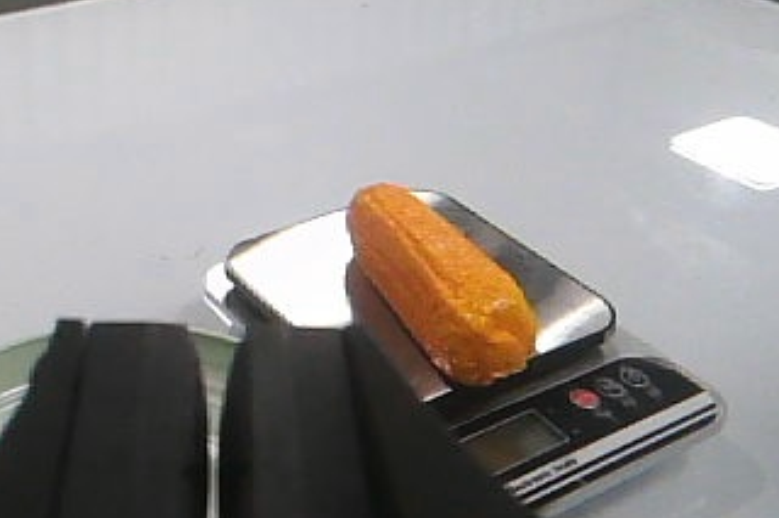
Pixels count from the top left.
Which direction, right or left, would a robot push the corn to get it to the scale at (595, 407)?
right
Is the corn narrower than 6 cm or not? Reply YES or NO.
YES
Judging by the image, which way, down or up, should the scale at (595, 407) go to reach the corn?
up
